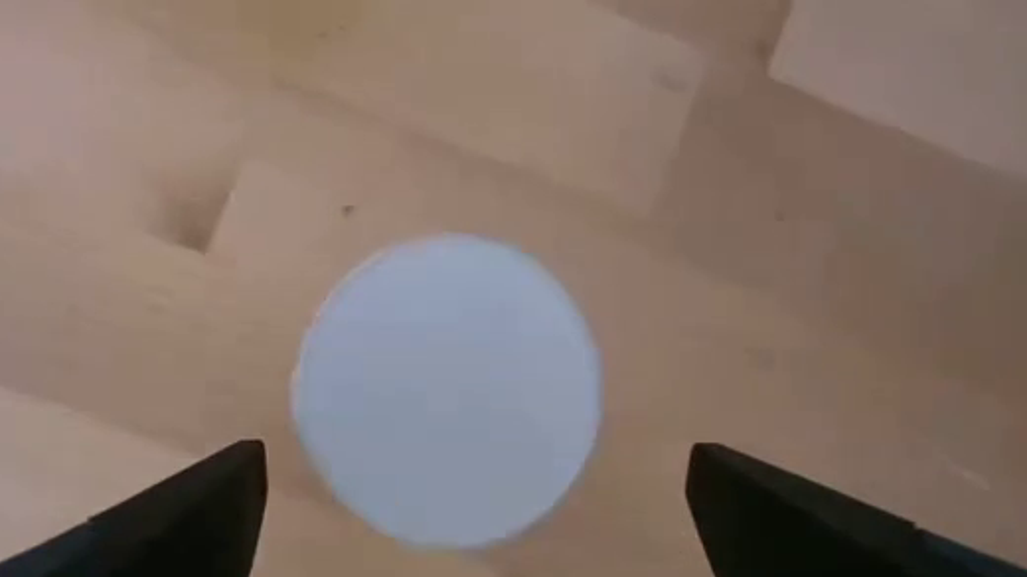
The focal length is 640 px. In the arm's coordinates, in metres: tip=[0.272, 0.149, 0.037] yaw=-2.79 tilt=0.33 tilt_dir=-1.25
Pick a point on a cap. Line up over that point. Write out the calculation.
Cap: pixel (447, 388)
Spot straight below the gripper: (486, 466)
Offset right in the picture: about -0.007 m
Offset up in the picture: about 0.014 m
Picture right, in the arm's axes = (cos(yaw), sin(yaw)) = (cos(-2.79), sin(-2.79)) = (-0.939, -0.344)
Picture up, in the arm's axes = (-sin(yaw), cos(yaw)) = (0.344, -0.939)
Move = offset right * picture right + offset up * picture up = -0.007 * (-0.939, -0.344) + 0.014 * (0.344, -0.939) = (0.011, -0.011) m
Goal = tip + move = (0.272, 0.149) + (0.011, -0.011) = (0.283, 0.138) m
Distance to move = sqrt(0.011^2 + (-0.011)^2) = 0.016 m
Already lined up (within 0.02 m)? 0.016 < 0.02, so yes
